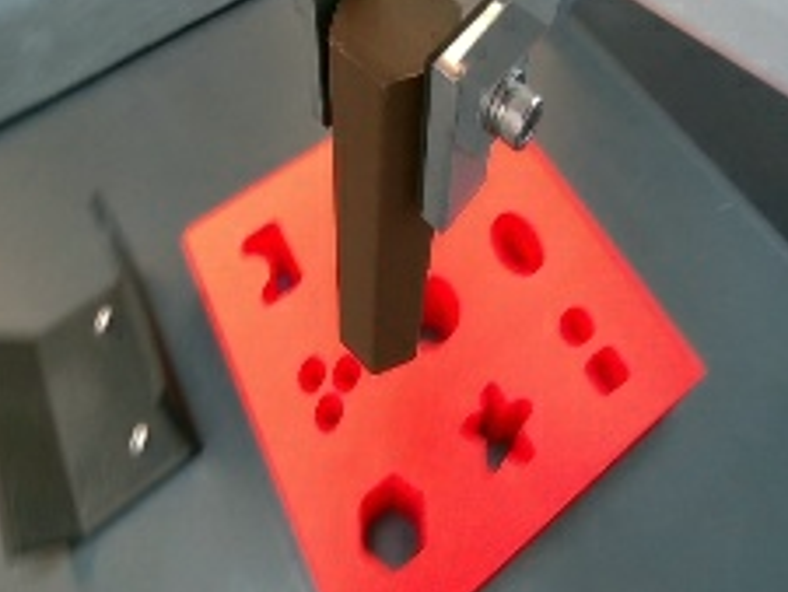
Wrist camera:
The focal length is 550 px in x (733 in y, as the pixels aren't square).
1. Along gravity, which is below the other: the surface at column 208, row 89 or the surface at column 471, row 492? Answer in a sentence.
It's the surface at column 208, row 89.
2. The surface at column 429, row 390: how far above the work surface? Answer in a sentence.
Its height is 48 millimeters.
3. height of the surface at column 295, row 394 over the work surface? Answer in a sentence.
It's 49 millimeters up.
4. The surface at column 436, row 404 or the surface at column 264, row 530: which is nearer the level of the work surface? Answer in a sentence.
The surface at column 264, row 530 is lower.
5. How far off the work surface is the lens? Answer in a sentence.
It's 337 millimeters up.
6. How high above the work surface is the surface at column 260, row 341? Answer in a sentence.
It's 48 millimeters up.
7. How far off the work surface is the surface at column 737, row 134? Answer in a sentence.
It's 32 millimeters up.
